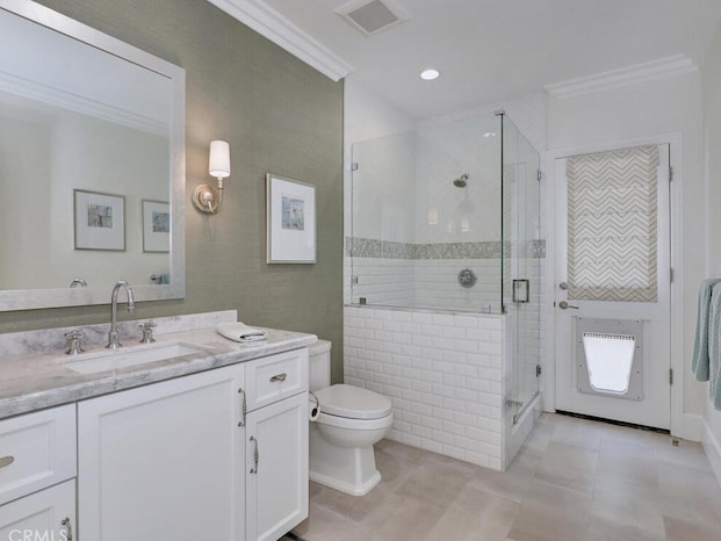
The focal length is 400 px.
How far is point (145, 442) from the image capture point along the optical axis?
1.21 metres

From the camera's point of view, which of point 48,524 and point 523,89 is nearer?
point 48,524

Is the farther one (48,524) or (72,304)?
(72,304)

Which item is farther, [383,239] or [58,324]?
[383,239]

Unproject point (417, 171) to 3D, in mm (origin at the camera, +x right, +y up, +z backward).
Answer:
(491, 857, -3481)

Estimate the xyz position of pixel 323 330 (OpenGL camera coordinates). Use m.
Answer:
(-0.26, -0.42, -2.81)

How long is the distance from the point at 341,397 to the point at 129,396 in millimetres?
1255

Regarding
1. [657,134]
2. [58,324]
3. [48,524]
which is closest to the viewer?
[48,524]

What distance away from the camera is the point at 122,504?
1.15 metres

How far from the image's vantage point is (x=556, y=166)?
3.27m

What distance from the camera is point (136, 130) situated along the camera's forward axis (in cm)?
177

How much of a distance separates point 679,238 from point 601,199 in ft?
1.86

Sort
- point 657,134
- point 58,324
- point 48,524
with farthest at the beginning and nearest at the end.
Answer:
1. point 657,134
2. point 58,324
3. point 48,524

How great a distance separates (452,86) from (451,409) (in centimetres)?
245

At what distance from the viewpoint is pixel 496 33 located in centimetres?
247

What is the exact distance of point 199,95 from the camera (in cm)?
200

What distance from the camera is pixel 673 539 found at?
175 cm

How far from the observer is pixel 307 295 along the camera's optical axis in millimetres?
2668

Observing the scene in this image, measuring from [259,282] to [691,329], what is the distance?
2933 mm

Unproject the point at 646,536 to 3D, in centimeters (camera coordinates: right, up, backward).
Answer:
(125, -116, -177)

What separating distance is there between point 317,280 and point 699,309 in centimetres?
208

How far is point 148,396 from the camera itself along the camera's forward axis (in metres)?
1.21

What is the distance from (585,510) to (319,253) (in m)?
2.04
